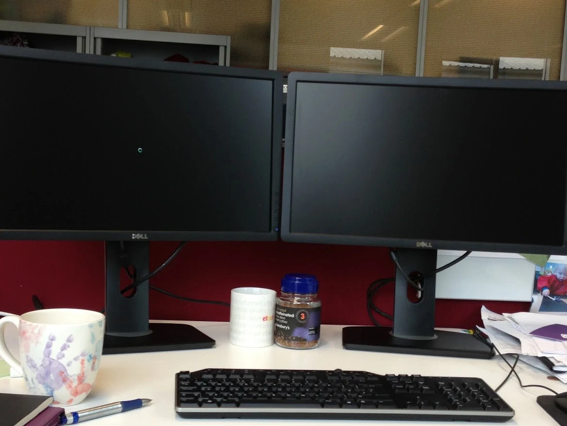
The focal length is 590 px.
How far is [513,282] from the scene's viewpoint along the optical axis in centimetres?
127

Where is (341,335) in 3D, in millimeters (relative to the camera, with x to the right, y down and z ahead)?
(113, 242, 1163)

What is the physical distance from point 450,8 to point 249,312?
321 centimetres

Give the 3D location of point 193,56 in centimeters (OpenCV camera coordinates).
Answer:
(-54, -93, 352)

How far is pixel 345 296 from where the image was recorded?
1.27m

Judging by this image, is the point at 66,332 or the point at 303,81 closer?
the point at 66,332

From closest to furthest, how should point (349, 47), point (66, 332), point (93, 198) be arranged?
1. point (66, 332)
2. point (93, 198)
3. point (349, 47)

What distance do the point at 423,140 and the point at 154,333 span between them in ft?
1.98

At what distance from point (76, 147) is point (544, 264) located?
97 cm

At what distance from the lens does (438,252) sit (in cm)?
124

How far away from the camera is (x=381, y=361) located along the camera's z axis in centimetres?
100

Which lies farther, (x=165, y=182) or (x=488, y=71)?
(x=488, y=71)

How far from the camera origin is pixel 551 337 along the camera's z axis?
1.05 metres

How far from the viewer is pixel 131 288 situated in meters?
1.08

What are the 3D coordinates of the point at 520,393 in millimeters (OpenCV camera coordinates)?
(351, 267, 876)

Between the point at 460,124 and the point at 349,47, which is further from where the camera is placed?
the point at 349,47

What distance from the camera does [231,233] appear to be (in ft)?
3.51

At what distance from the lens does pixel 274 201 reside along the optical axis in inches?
43.0

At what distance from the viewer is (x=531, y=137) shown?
1.07 m

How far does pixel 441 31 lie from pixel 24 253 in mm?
3161

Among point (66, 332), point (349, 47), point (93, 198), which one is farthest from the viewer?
point (349, 47)

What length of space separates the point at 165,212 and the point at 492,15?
3.31 m

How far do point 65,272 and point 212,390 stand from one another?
0.58 meters
